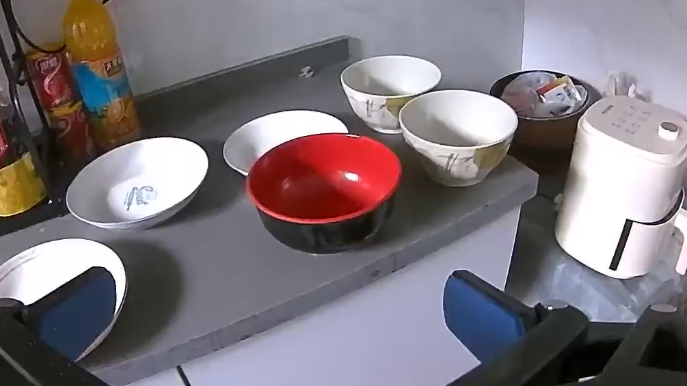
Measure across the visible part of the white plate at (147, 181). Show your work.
Physical size ~ 19.5 cm
Edge pixels: (68, 209), (208, 162)
Apparent size = sqrt((208 - 68)**2 + (209 - 162)**2) = 148 px
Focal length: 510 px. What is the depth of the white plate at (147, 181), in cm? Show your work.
Distance = focal length * physical size / apparent size = 510 * 19.5 / 148 = 67.2 cm
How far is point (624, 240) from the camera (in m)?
0.633
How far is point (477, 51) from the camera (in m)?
1.126
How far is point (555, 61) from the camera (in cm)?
109.7
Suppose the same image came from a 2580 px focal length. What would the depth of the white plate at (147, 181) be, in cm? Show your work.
Distance = focal length * physical size / apparent size = 2580 * 19.5 / 148 = 339.9 cm
